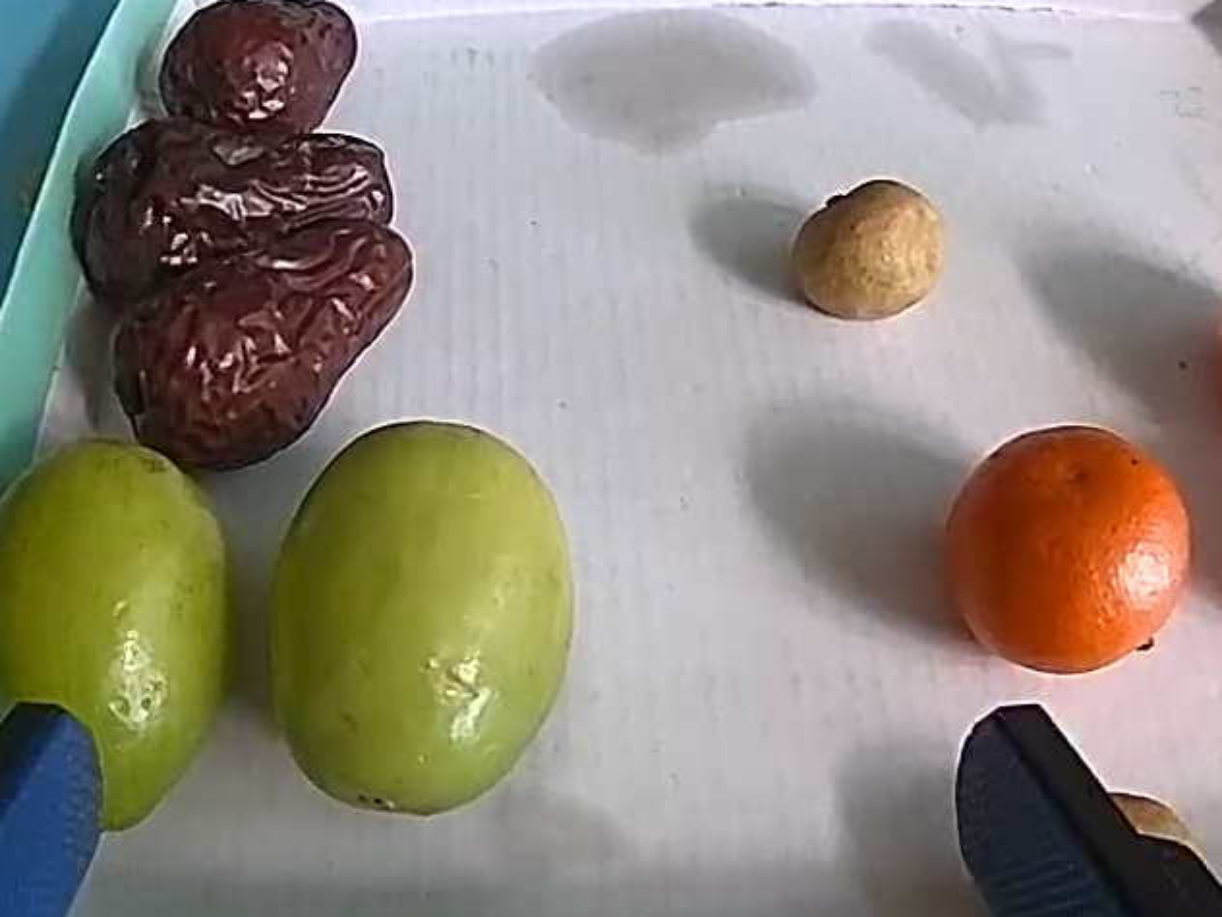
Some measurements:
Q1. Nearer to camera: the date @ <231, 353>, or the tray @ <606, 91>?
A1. Looks like the date.

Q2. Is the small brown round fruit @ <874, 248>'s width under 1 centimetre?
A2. no

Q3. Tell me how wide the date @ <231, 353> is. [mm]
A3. Around 28 millimetres across.

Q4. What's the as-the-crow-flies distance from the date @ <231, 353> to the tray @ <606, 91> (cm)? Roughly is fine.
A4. About 11 centimetres.

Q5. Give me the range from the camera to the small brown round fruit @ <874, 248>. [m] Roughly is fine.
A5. Depth: 0.19 metres.

